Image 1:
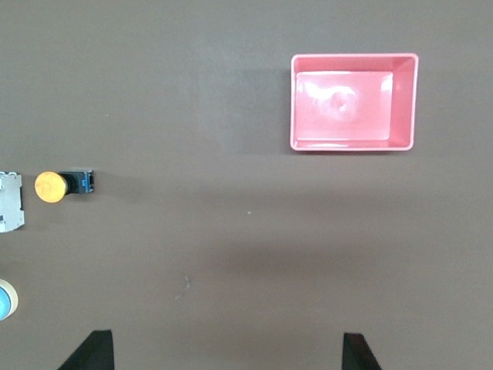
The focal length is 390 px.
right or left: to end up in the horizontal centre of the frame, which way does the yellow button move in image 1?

right

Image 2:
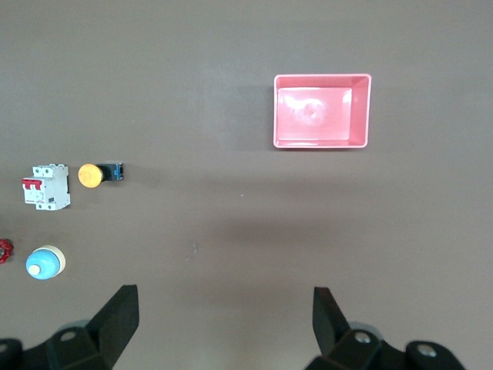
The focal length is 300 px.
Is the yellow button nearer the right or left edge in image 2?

left

